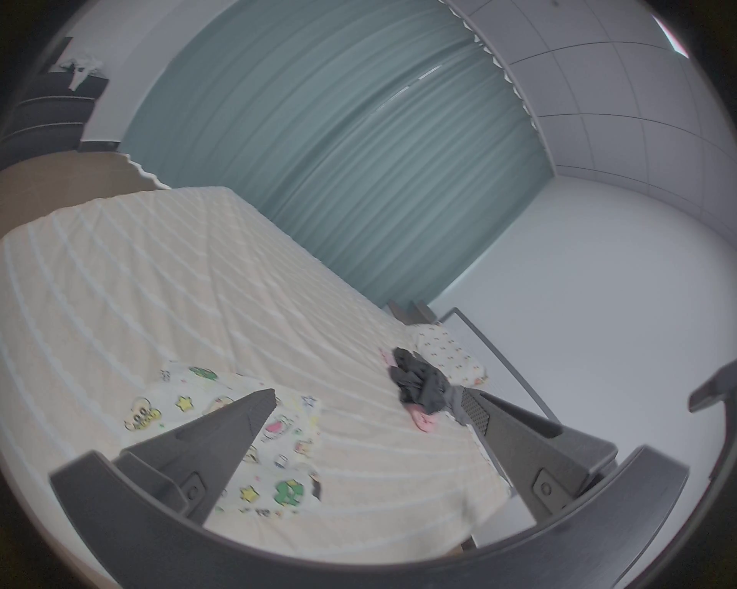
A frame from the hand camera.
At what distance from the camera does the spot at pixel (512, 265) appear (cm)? around 157.3 cm
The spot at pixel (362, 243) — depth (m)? around 1.605 m
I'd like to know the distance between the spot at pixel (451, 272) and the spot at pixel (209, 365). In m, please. around 2.032 m
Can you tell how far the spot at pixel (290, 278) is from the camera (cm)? around 82.1 cm
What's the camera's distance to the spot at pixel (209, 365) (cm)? around 29.4 cm
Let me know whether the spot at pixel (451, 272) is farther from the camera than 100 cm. yes
